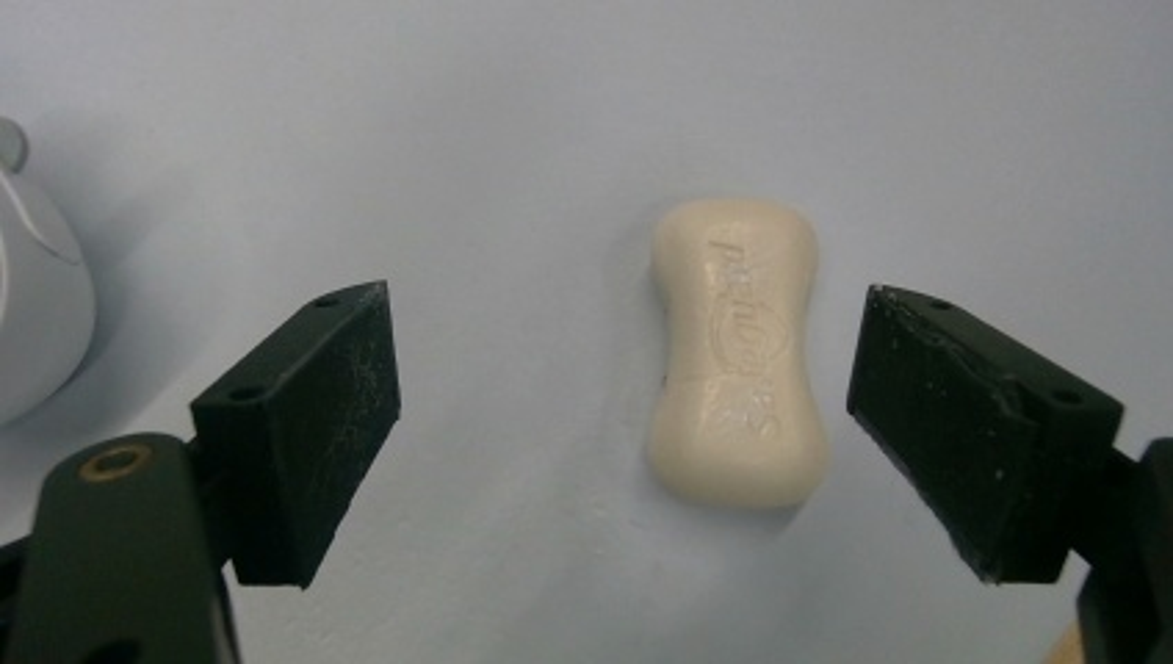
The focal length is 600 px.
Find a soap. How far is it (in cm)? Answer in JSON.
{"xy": [740, 344], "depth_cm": 16.8}
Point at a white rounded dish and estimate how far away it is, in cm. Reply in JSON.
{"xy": [34, 302], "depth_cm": 16.9}
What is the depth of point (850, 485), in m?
0.188
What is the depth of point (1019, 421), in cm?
7.0
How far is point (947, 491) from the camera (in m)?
0.082
